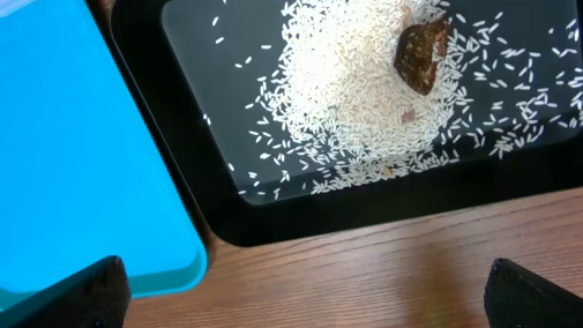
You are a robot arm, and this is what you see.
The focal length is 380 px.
[request] What left/right and up/down correction puts the brown scrap at pixel (421, 42) dead ahead of the jaws in inches?
[reply] 2.5 in to the right, then 1.4 in up
[request] How far in front of the end effector tip, along its axis, is the brown scrap at pixel (421, 42) in inches?
[reply] About 5.6 in
